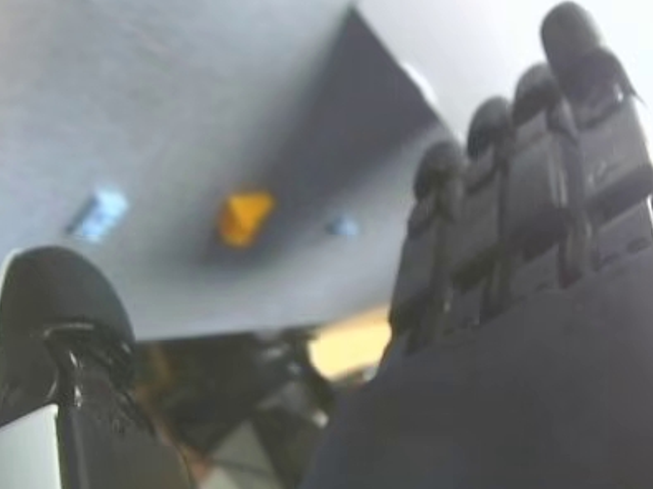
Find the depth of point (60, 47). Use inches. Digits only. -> 10.1
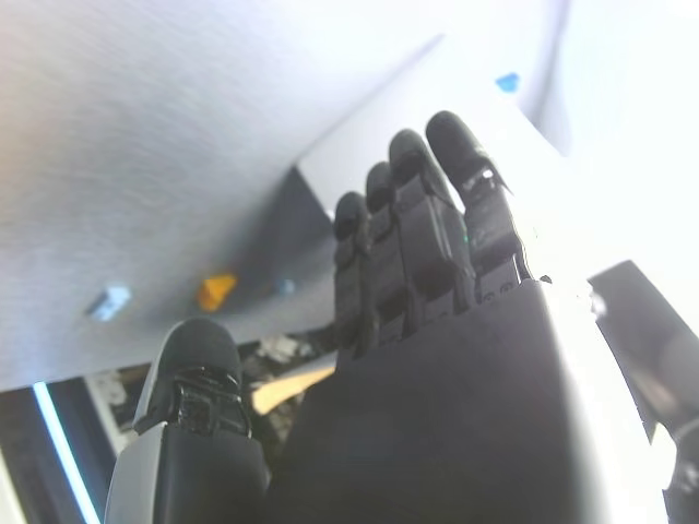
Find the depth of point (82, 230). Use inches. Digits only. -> 8.8
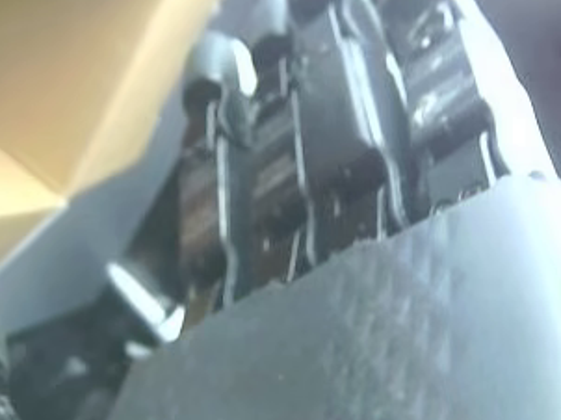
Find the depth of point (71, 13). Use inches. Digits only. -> 11.3
